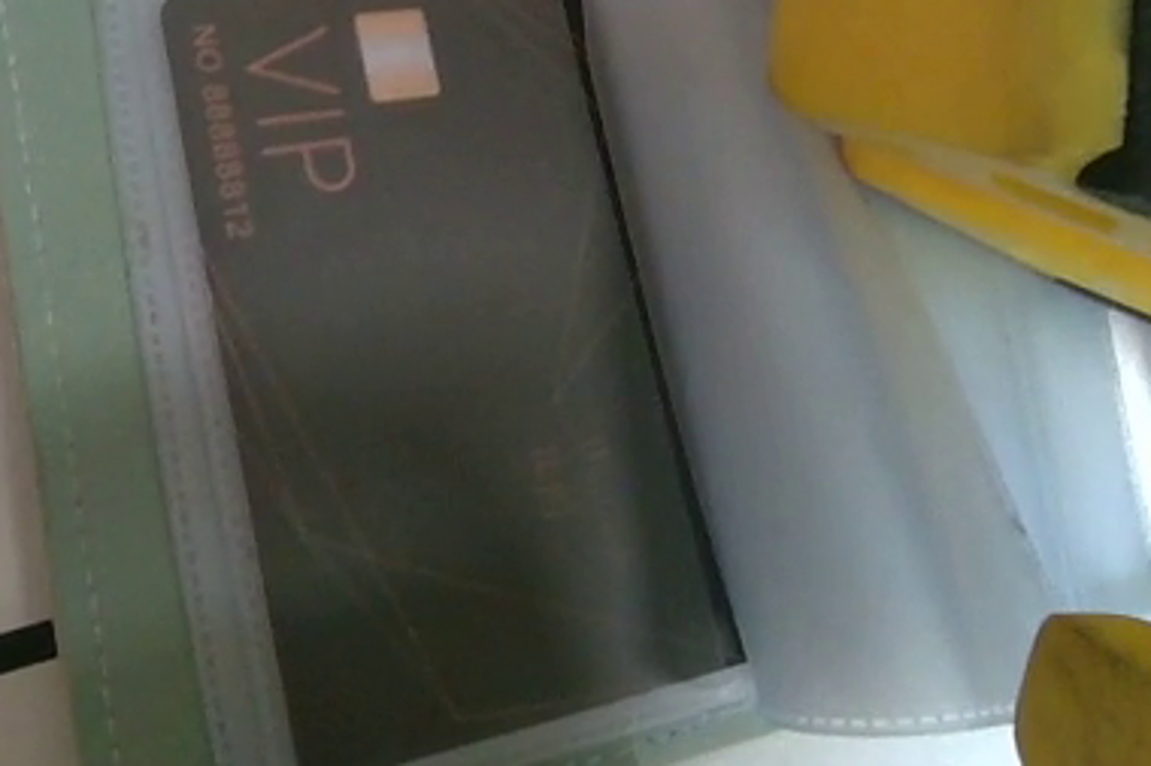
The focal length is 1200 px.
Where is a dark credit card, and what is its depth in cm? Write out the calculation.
Location: (486, 558)
Opposite edges: (232, 394), (640, 307)
Apparent size = √((640 - 232)² + (394 - 307)²) = 417 px
Actual size ≈ 4.8 cm
Distance = focal length · actual size / apparent size = 1200 · 4.8 / 417 = 13.8 cm
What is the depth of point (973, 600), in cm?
12.3
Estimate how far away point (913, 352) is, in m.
0.134
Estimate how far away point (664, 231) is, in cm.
13.7
